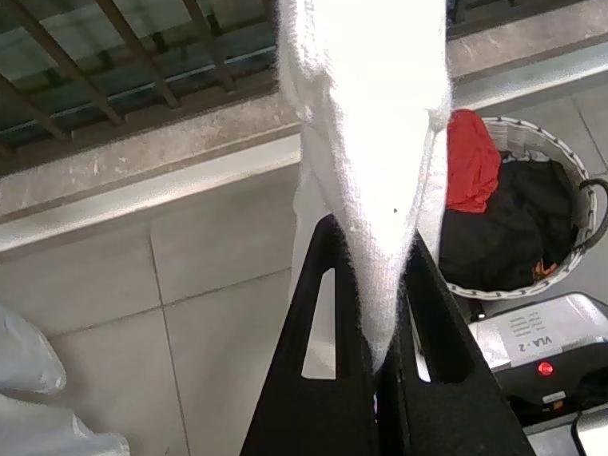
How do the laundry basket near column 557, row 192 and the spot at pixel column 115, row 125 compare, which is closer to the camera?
the laundry basket near column 557, row 192
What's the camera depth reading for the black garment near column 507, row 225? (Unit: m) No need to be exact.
approximately 0.95m
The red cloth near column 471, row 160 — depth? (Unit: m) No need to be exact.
approximately 0.95m
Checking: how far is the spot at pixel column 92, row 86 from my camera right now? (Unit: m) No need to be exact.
approximately 1.07m
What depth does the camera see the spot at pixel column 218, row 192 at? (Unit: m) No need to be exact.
approximately 1.39m
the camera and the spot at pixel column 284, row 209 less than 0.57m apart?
no
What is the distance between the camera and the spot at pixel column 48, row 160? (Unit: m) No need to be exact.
approximately 1.19m
